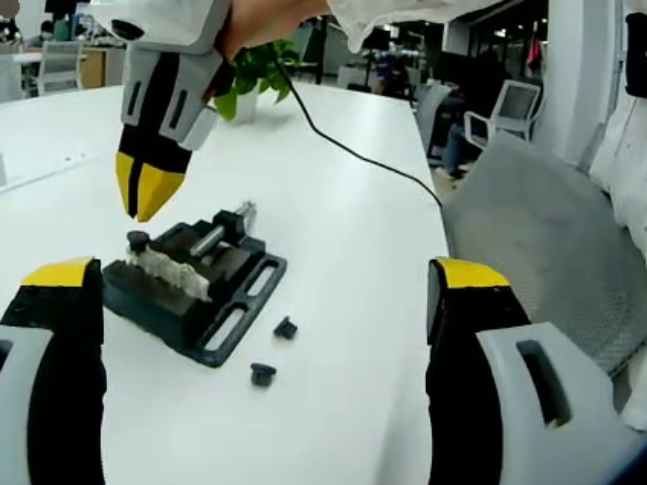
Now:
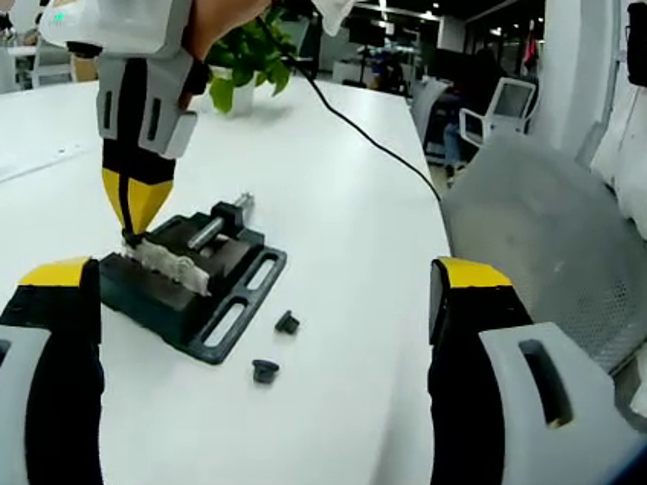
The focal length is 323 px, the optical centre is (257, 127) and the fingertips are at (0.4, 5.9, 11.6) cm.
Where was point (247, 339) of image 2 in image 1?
[247, 343]
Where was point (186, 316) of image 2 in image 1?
[187, 321]
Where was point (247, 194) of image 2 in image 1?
[249, 202]
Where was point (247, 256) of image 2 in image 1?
[248, 263]
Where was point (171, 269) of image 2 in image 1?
[173, 276]
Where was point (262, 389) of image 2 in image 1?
[260, 392]
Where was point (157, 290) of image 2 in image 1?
[160, 296]
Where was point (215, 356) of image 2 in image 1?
[215, 359]
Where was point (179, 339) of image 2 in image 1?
[180, 343]
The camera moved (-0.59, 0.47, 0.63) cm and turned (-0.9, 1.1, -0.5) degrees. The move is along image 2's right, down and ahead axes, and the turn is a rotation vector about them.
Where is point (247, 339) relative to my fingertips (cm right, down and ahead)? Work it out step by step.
In image 1: (247, 343)
Lens distortion: too large to triangulate
Depth ~ 20.6 cm
Right of the camera ~ -0.7 cm
Down from the camera ~ 16.1 cm
From the fingertips = (right, down, depth) - fingertips = (-0.7, 16.1, 20.6) - (0.4, 5.9, 11.6) = (-1.1, 10.2, 9.0) cm
Would the fingertips close on that exact spot? no
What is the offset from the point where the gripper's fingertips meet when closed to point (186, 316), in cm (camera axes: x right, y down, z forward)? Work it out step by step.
In image 1: (187, 321)
Lens distortion: too large to triangulate
Depth ~ 18.6 cm
Right of the camera ~ -4.8 cm
Down from the camera ~ 12.7 cm
From the fingertips = (right, down, depth) - fingertips = (-4.8, 12.7, 18.6) - (0.4, 5.9, 11.6) = (-5.2, 6.8, 7.0) cm
Would the fingertips close on that exact spot? no
